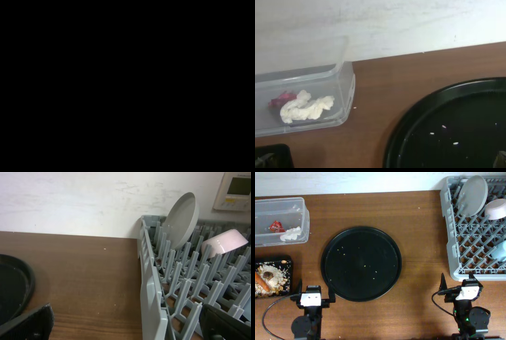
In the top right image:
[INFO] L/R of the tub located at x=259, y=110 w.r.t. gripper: left
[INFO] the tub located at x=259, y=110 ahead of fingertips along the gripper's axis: 0.261 meters
